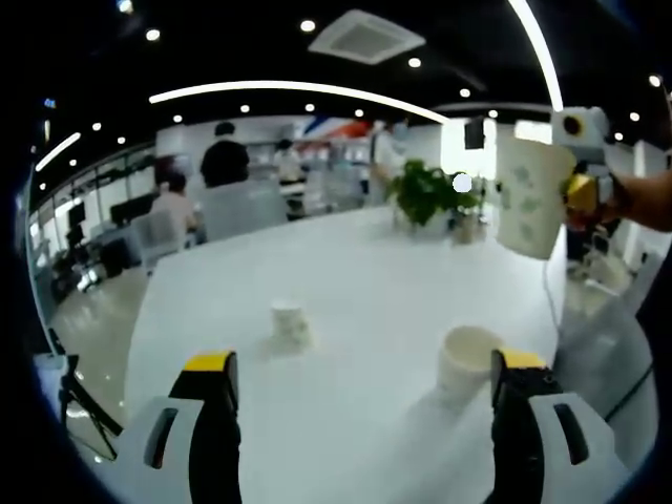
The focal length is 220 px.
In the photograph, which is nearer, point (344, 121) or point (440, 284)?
point (440, 284)

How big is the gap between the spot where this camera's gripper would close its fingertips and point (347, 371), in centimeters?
21.7

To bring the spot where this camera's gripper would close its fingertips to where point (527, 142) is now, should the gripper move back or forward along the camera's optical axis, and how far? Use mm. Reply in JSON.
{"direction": "back", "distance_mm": 26}

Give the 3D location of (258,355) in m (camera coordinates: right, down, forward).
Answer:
(-0.168, 0.163, 0.326)

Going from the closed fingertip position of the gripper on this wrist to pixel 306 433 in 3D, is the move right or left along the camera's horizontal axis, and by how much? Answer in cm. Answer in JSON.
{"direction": "left", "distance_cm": 6.1}

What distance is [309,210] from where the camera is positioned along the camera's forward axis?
2762mm

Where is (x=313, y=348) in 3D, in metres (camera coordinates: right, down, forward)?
(-0.075, 0.151, 0.351)

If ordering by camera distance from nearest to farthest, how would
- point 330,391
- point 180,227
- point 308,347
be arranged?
point 330,391 → point 308,347 → point 180,227

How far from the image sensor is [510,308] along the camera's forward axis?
41.6cm

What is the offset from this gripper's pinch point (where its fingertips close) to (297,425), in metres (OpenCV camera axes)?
(-0.073, 0.158, 0.091)

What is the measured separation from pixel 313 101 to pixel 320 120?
55.6 cm

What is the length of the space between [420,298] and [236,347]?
0.391 metres

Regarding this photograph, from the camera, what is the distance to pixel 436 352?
13.04 inches

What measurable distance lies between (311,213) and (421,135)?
4.734 m

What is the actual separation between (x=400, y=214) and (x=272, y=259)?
583 millimetres

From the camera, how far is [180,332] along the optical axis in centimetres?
34.6

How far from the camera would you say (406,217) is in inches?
35.02

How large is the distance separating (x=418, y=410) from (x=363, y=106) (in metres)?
6.542

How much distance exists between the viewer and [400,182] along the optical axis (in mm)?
840

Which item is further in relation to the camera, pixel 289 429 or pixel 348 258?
pixel 348 258

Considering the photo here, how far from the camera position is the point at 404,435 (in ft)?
0.664

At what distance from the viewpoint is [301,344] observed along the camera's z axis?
343mm

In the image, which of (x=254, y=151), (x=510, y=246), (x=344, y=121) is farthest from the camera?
(x=344, y=121)

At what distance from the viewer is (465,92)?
2.865 metres

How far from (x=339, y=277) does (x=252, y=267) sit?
0.293 meters

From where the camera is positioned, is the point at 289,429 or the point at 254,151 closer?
the point at 289,429

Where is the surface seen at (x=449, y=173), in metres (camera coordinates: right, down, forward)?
(0.361, -0.334, 0.787)
